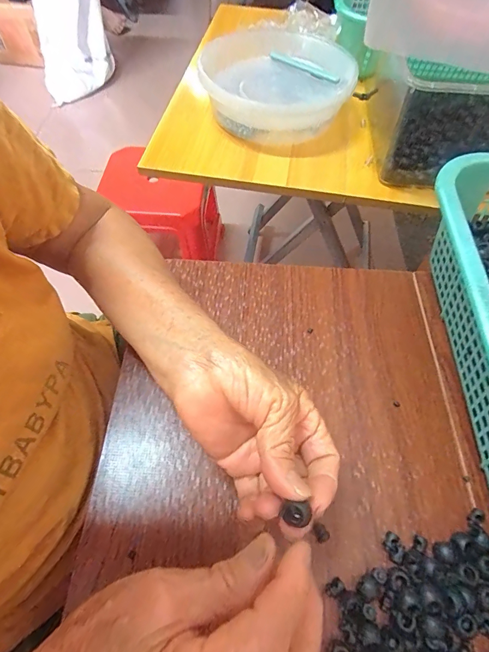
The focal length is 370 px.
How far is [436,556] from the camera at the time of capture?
0.252m

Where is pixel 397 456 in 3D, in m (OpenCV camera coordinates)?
(0.122, 0.105, 0.297)

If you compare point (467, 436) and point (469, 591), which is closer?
point (469, 591)

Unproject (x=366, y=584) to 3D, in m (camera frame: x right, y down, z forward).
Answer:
(0.079, 0.167, 0.240)

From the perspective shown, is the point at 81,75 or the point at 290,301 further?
the point at 81,75

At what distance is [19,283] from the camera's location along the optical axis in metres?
0.249

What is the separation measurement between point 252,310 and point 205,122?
14.12 inches

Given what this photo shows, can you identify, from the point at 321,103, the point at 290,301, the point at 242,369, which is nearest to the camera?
the point at 242,369

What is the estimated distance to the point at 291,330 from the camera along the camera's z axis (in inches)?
14.04

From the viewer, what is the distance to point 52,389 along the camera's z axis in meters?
0.263

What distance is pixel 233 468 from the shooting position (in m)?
0.241

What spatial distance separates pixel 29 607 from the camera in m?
0.286

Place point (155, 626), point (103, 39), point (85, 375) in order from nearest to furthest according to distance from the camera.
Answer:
1. point (155, 626)
2. point (85, 375)
3. point (103, 39)

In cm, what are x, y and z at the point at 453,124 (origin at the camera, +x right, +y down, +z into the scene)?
(32.4, -31.2, 57.3)

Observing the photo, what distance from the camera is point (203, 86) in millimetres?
548

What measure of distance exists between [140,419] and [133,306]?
0.321 ft

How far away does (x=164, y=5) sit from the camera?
6.904 feet

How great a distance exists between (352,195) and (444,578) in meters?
0.432

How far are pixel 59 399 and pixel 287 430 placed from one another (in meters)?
0.171

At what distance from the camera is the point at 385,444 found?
302mm

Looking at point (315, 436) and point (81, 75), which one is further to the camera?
point (81, 75)

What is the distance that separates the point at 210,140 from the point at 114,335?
0.329 metres

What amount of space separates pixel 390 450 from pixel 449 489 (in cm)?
4.8
